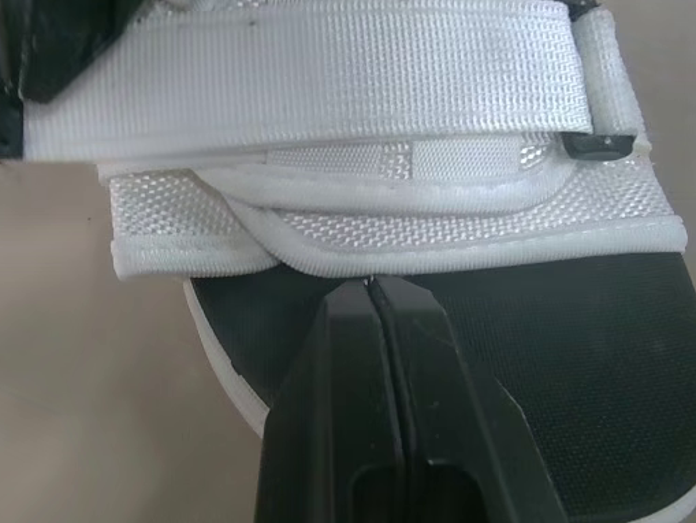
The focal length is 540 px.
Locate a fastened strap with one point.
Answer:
(296,75)

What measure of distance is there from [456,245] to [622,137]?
0.144 feet

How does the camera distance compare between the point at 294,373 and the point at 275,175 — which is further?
the point at 275,175

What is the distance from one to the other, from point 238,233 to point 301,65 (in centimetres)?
3.4

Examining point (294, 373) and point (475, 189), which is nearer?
point (294, 373)

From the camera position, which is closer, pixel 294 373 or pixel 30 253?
pixel 294 373

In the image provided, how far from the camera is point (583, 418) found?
95mm

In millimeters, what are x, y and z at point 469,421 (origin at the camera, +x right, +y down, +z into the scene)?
(14, 18, 60)

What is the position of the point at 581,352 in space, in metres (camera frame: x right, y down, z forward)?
(0.043, 0.017, 0.101)

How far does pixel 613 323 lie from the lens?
0.349ft

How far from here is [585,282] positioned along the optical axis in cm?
11.1

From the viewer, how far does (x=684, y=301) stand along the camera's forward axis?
11.2cm

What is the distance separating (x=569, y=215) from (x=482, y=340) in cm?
3.5

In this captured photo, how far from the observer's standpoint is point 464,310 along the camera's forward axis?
0.10m

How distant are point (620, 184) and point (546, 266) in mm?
26

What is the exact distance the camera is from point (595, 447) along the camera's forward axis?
93 millimetres

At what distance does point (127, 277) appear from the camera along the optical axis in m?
0.10

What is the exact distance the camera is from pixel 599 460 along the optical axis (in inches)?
3.61
